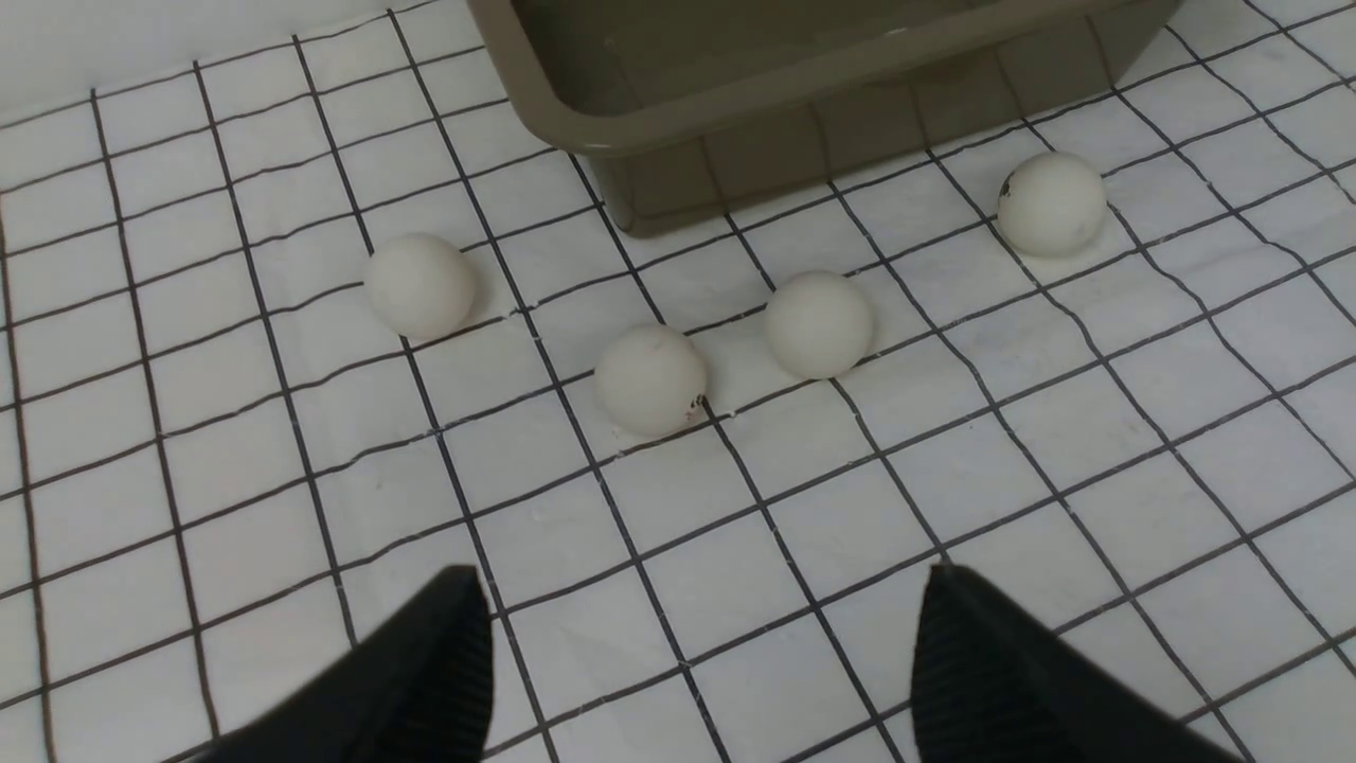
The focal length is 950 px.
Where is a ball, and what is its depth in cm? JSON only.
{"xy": [817, 321], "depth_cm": 34.4}
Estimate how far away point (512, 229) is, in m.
0.409
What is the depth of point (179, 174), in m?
0.431
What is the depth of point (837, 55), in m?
0.327
